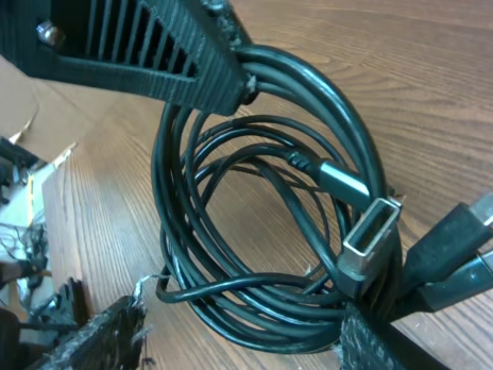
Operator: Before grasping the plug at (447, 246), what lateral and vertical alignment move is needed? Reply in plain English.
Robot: Just 0.056 m right and 0.017 m up.
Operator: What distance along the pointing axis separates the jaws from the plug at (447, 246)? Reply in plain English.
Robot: I'd say 0.009 m.
